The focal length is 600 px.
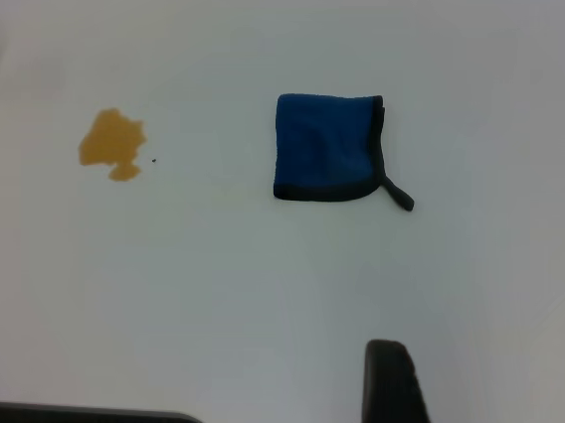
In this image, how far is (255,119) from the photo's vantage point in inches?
24.18

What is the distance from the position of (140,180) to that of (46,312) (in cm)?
14.9

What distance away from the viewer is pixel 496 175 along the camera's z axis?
0.56m

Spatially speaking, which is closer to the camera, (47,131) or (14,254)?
(14,254)

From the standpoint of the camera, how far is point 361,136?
587mm

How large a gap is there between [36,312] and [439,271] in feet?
1.11

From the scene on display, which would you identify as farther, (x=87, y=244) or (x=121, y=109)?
(x=121, y=109)

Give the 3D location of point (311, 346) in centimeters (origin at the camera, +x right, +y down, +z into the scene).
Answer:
(2.3, 10.7, 48.1)

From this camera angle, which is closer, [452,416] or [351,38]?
[452,416]

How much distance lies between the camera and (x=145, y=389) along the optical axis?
1.532 feet

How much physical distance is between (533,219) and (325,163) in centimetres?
18.9

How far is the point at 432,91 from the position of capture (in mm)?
624

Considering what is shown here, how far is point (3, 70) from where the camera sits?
0.67 meters

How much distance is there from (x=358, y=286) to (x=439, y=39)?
1.028 ft

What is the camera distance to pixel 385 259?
0.52 meters

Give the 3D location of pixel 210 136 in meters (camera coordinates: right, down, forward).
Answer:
(-0.072, -0.075, 0.604)

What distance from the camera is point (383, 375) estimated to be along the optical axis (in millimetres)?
107
